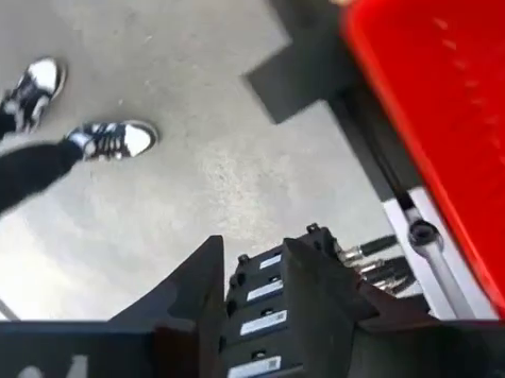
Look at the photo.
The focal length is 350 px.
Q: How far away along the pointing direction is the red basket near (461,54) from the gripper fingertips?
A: Close to 1.1 centimetres.
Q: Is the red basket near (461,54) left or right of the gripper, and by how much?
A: Should be 5.9 centimetres right.
